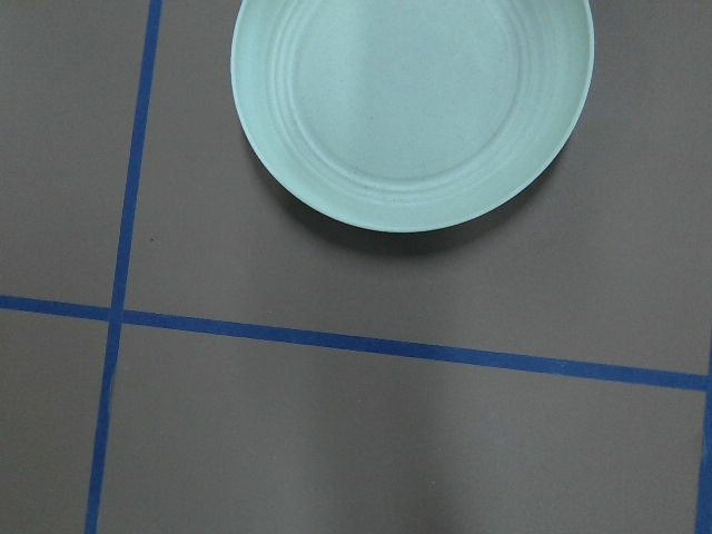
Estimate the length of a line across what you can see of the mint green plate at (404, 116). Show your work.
Physical size: about 21.4 cm
Edges: (239, 116), (577, 116)
Apparent size = 577 - 239 = 338 px
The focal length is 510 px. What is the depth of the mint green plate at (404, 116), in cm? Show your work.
Depth = focal length * physical size / apparent size = 510 * 21.4 / 338 = 32.3 cm
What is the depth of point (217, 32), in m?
0.375
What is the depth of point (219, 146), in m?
0.371
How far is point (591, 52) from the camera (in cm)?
30.9
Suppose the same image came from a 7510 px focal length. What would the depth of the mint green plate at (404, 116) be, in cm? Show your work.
Depth = focal length * physical size / apparent size = 7510 * 21.4 / 338 = 475.5 cm
